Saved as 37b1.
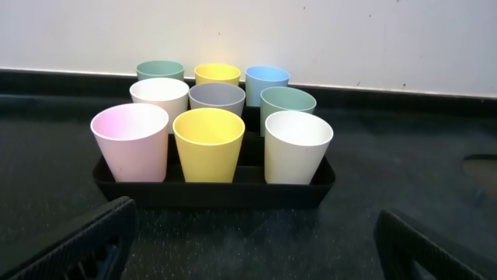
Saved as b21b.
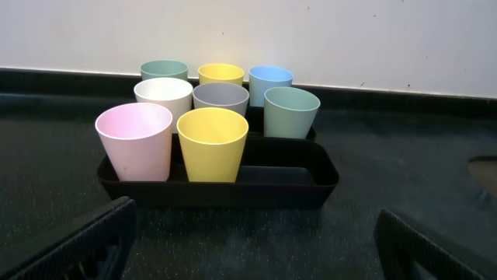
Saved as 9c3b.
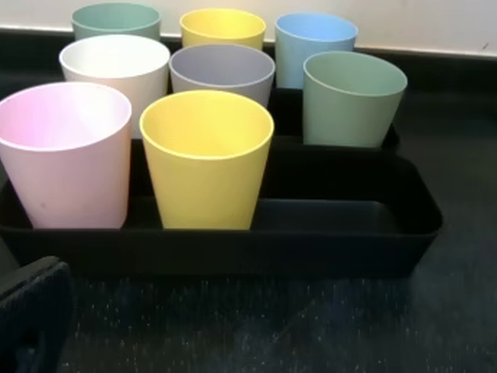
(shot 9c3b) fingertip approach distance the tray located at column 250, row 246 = 16 cm
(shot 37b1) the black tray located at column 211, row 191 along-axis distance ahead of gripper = 15 cm
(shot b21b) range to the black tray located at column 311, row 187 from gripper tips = 20 cm
